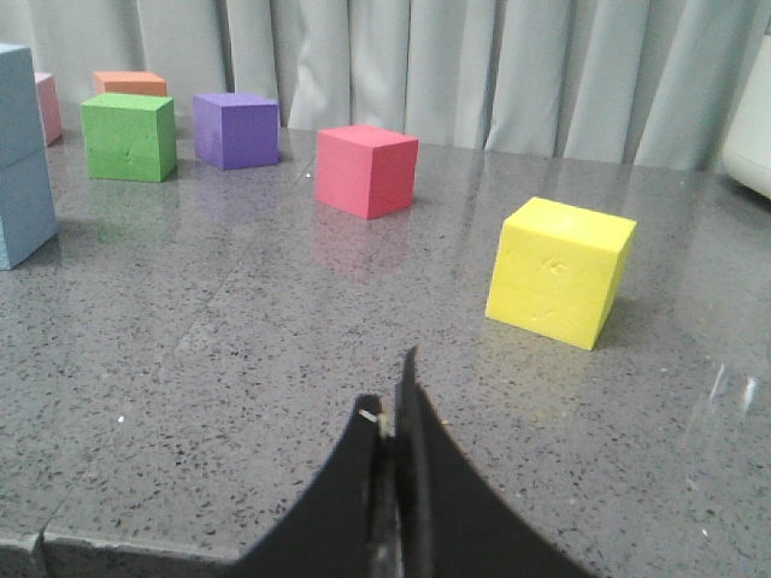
the block at (563, 253) width (real) - 6.4 centimetres
